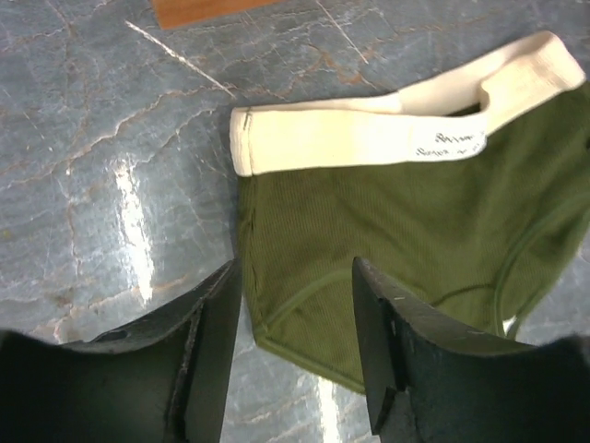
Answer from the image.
- the underwear at (396, 222) camera depth: 26.2 cm
- nearest pick (the point at (216, 426), the point at (66, 292)): The point at (216, 426)
- the point at (63, 88) ↔ the underwear at (396, 222) distance: 22.1 cm
- deeper object, the point at (91, 160) vs the point at (295, 425): The point at (295, 425)
- sensor-to-point at (272, 276) distance: 24.0 cm
